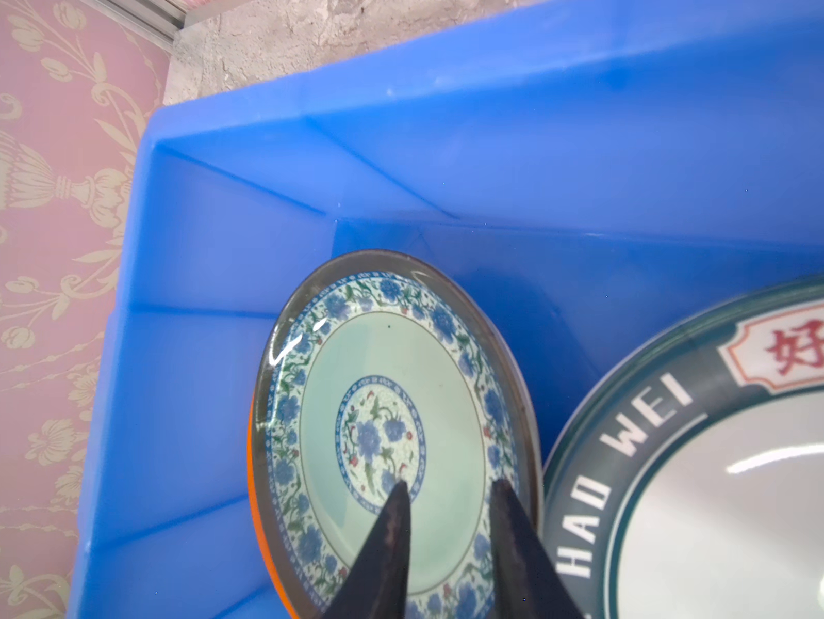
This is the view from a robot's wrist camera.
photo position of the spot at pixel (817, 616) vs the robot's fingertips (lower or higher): Lower
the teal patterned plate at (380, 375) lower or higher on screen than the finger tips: Higher
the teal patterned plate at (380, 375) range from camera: 15.4 centimeters
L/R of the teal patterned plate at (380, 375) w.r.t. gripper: Left
